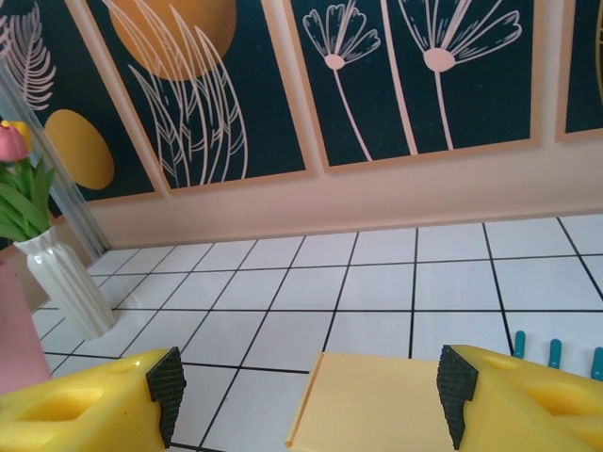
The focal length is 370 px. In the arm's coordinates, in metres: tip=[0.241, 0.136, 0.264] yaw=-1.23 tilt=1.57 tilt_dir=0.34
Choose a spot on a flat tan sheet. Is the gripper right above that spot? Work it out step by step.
Flat tan sheet: at (367, 405)
Going straight down, the gripper lands: below the picture
Error right in the picture ~ -0.002 m
Error up in the picture ~ 0.149 m
Picture right, in the arm's axes = (cos(yaw), sin(yaw)) = (cos(-1.23), sin(-1.23)) = (0.334, -0.942)
Picture up, in the arm's axes = (-sin(yaw), cos(yaw)) = (0.942, 0.334)
Move = error right * picture right + error up * picture up = -0.002 * (0.334, -0.942) + 0.149 * (0.942, 0.334) = (0.140, 0.052) m
Target = tip + move = (0.241, 0.136) + (0.140, 0.052) = (0.381, 0.188) m
Length of the move = sqrt(0.140**2 + 0.052**2) = 0.149 m
Lined up (within 0.02 m)? 0.149 >= 0.02, so no
